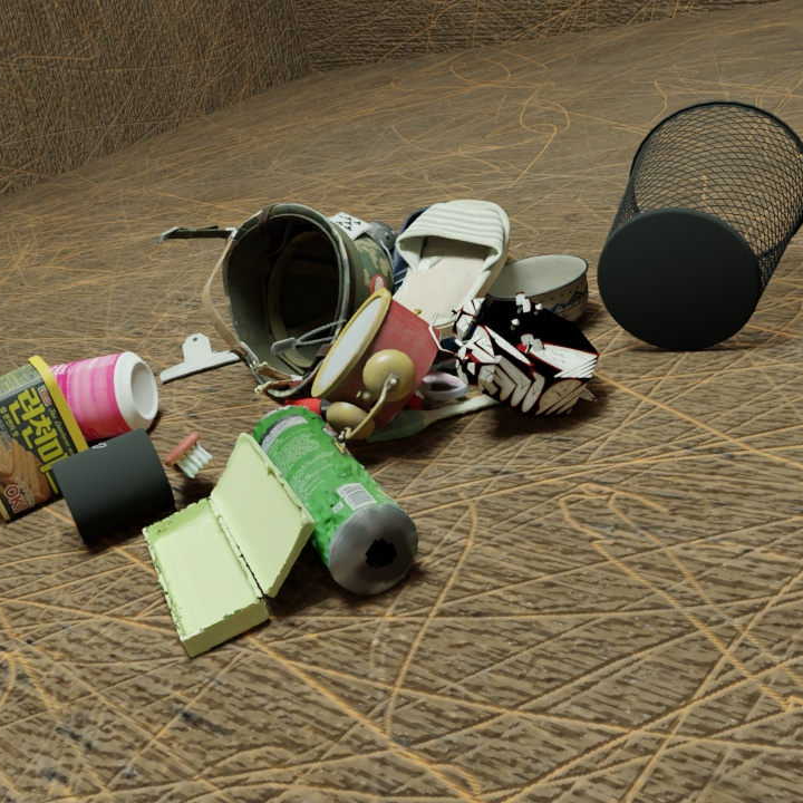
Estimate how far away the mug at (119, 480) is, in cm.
94.0
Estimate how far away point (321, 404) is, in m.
1.000
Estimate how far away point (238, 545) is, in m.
0.785
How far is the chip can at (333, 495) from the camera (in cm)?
81.9
